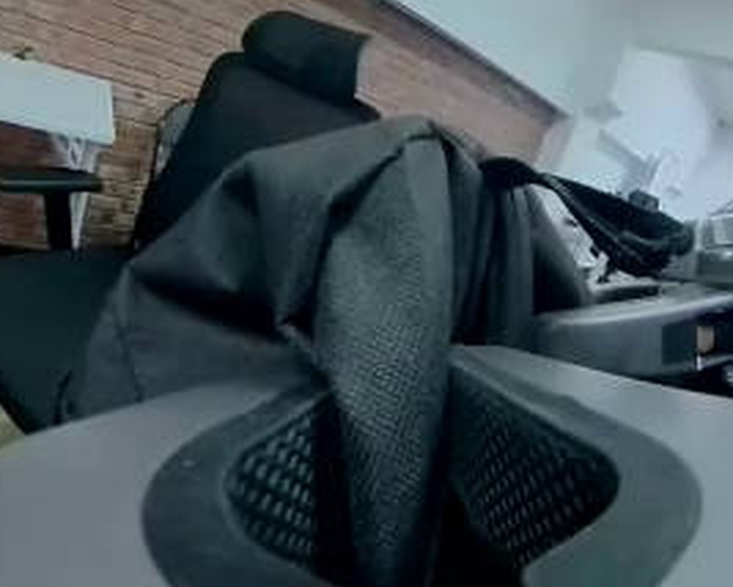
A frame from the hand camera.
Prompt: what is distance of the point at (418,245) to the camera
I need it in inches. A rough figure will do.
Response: About 4 in.

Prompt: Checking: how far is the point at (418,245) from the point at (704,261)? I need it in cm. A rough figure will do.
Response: About 18 cm.

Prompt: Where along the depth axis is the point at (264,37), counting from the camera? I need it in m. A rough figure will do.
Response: About 0.82 m.

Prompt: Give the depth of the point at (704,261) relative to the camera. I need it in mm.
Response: About 183 mm.

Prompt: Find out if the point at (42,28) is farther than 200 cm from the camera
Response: No.

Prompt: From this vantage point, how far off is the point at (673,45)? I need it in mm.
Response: About 1914 mm.

